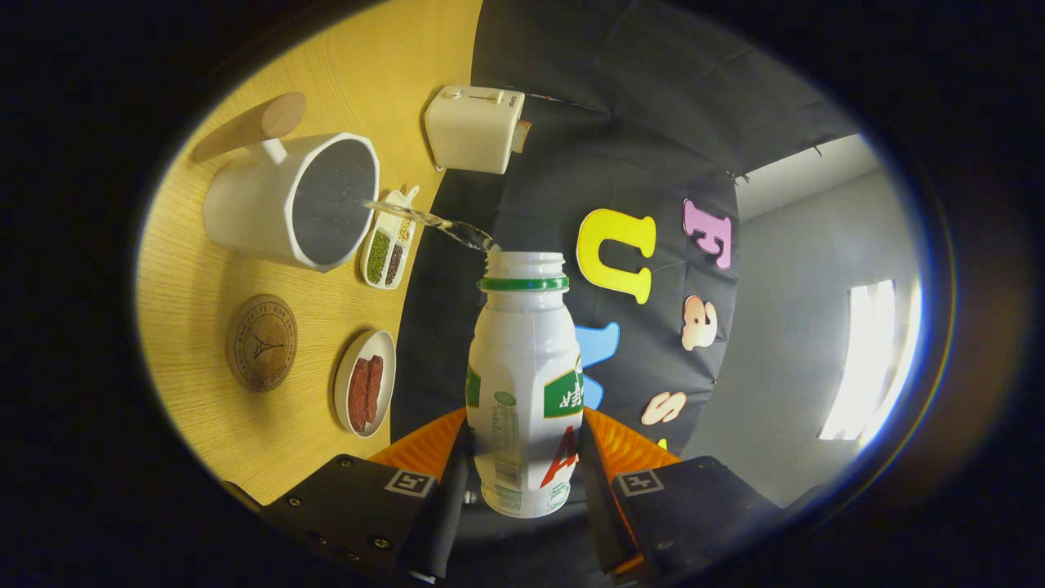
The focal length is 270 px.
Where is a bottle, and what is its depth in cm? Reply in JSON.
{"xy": [524, 385], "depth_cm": 9.6}
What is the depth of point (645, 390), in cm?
81.3
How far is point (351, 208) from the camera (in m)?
0.112
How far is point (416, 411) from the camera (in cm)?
65.8
